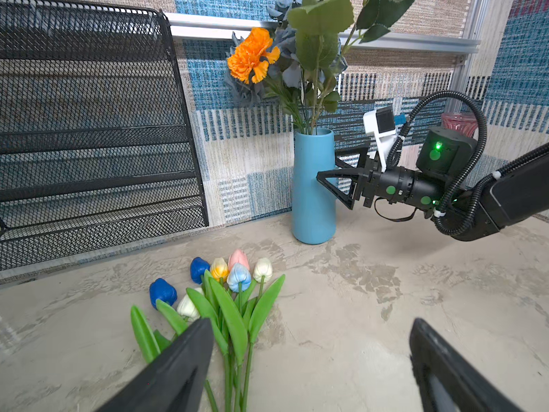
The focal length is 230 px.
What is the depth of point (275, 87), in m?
0.38
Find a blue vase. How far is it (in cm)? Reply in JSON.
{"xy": [313, 201], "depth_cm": 45.3}
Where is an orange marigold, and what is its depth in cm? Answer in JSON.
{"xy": [245, 62], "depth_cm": 32.2}
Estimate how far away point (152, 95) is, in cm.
42.2
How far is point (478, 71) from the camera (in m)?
0.70
